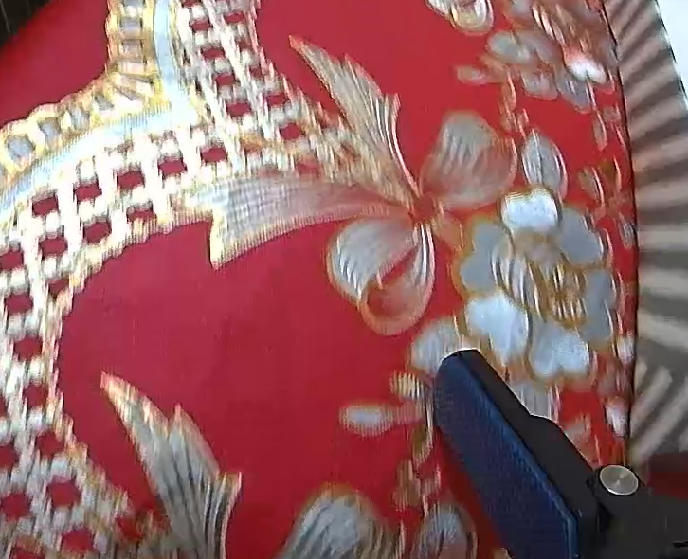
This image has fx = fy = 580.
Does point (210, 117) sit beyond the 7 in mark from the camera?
No
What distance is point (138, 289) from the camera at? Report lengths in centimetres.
Approx. 11.8 cm
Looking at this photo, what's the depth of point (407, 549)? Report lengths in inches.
Approx. 4.4 in
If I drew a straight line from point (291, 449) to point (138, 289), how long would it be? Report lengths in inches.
Approx. 1.8 in
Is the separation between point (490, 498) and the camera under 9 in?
Yes
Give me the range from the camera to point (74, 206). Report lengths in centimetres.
Approx. 12.0 cm
